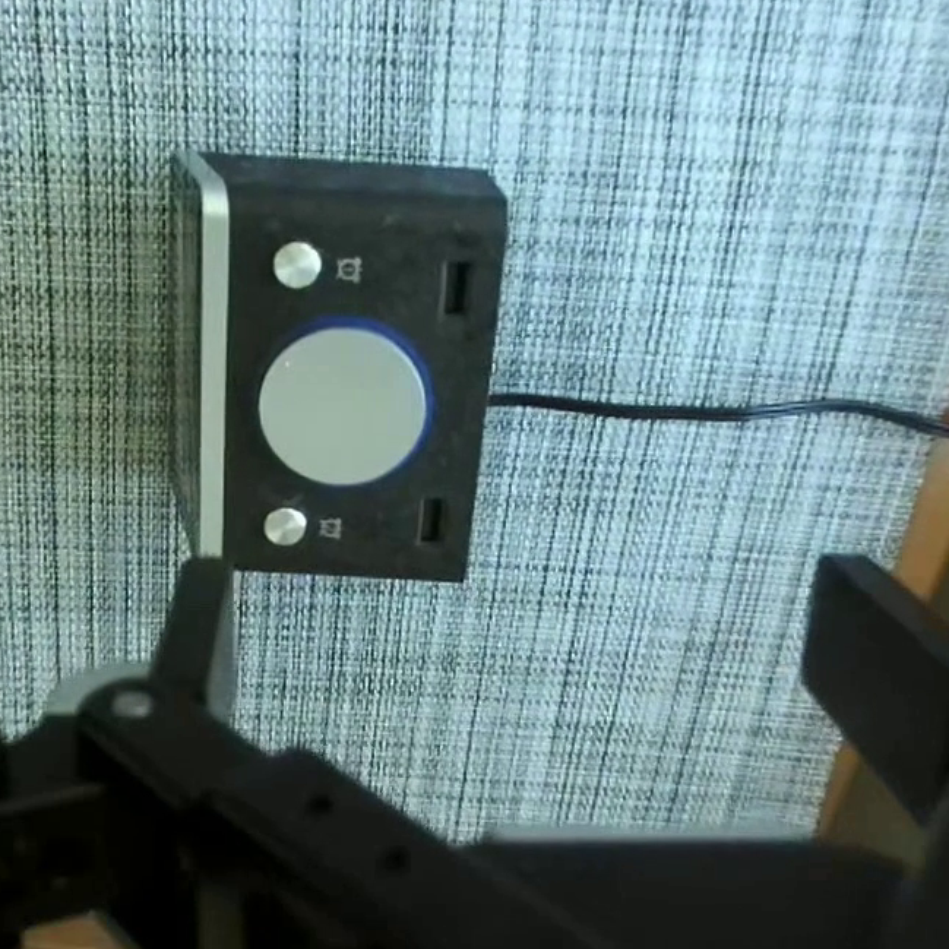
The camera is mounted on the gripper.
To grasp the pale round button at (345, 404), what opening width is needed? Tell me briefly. 1.7 inches
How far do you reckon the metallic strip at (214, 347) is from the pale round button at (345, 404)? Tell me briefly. Estimated: 1.4 inches.
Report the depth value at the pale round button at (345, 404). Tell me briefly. The pale round button at (345, 404) sits about 10.4 inches away.
